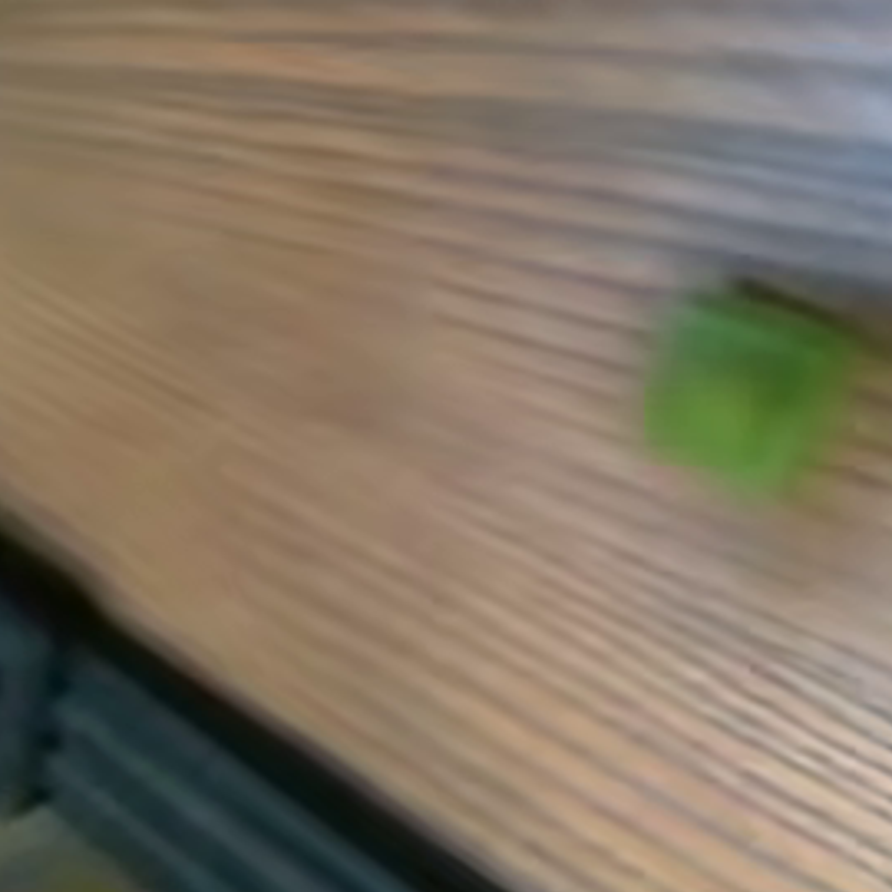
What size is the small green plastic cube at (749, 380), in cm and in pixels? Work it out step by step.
Real span ≈ 3.3 cm
Edges: (714, 474), (779, 301)
Apparent span = √((779 - 714)² + (474 - 301)²) = 185 px
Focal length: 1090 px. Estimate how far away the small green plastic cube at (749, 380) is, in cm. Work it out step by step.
Depth = focal length · real span / apparent span = 1090 · 3.3 / 185 = 19.4 cm
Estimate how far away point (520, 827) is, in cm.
24.6
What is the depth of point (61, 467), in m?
0.315
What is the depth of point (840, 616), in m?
0.195
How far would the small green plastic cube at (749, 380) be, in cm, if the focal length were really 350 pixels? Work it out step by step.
Depth = focal length · real span / apparent span = 350 · 3.3 / 185 = 6.2 cm
